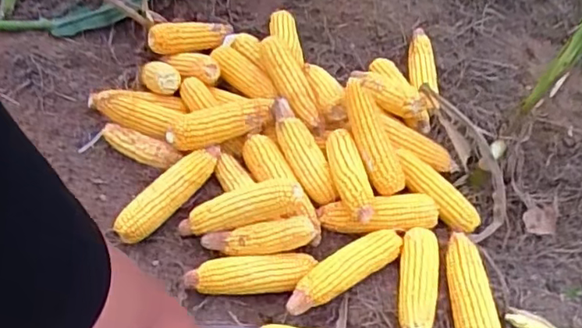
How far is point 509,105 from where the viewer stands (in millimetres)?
1174

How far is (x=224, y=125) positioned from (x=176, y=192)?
0.520ft

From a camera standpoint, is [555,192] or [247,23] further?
[247,23]

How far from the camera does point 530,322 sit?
0.880 metres

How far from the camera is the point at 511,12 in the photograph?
1455 millimetres

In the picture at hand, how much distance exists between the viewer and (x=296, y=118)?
1.012 meters

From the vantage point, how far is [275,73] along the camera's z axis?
112.9cm

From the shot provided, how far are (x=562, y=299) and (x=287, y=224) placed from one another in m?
0.450

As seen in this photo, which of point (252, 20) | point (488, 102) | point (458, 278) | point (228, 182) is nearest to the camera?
point (458, 278)

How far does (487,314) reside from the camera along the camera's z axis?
33.18 inches

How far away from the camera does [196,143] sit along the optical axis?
3.339 feet

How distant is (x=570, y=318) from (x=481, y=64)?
0.563 meters

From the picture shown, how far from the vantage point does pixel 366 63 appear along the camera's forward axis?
121.7 centimetres

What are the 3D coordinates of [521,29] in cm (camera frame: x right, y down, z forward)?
(55.0, -32.1, 139.3)

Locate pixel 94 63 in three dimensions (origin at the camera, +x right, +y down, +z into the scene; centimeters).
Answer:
(-40.9, -20.9, 121.6)

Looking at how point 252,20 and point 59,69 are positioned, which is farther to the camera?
point 252,20

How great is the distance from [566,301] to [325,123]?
48.7 centimetres

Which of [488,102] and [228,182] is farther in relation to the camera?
[488,102]

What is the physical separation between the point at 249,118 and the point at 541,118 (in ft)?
1.937

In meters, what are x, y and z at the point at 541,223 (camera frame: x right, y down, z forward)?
(0.441, 0.105, 1.028)

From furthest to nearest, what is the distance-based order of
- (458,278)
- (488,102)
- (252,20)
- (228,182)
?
(252,20) → (488,102) → (228,182) → (458,278)

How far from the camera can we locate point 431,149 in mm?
1034

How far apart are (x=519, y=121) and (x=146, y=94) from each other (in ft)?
2.182
